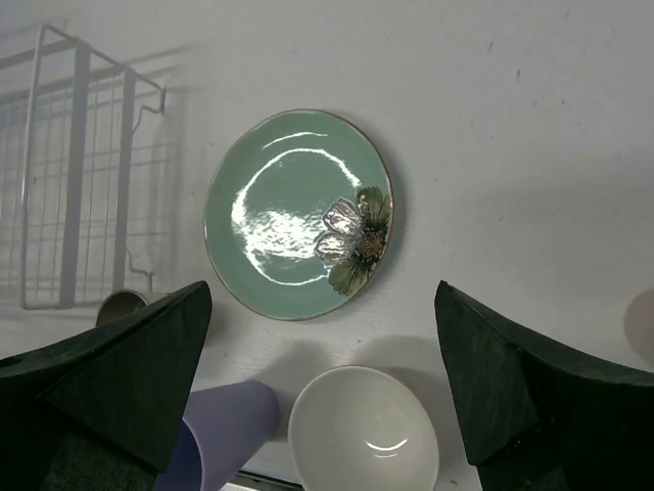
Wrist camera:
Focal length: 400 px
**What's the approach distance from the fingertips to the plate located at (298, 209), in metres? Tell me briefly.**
0.196 m more.

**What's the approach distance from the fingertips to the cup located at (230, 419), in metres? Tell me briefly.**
0.013 m more.

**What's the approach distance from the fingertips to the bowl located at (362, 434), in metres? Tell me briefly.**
0.017 m more.

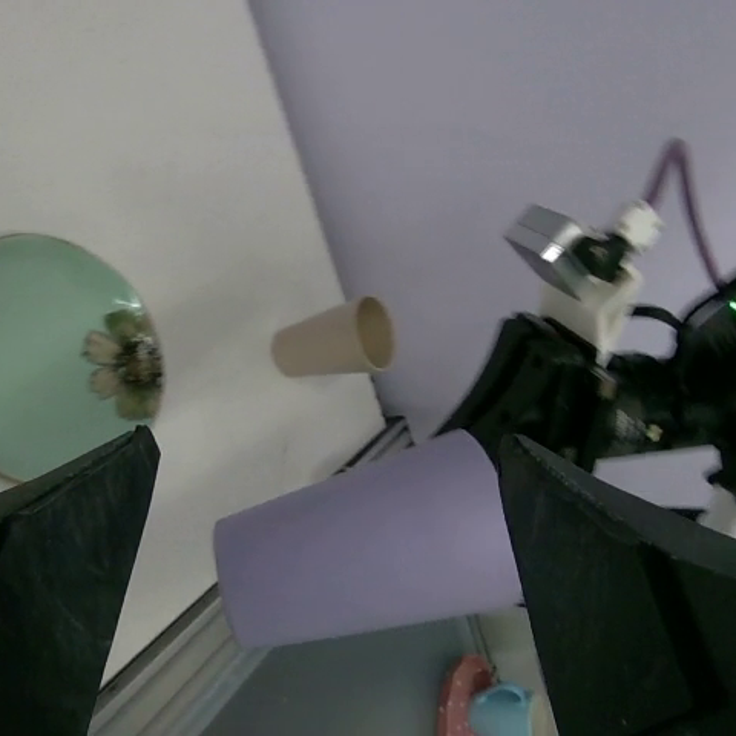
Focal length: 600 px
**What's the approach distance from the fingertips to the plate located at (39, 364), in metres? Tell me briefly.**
0.218 m more.

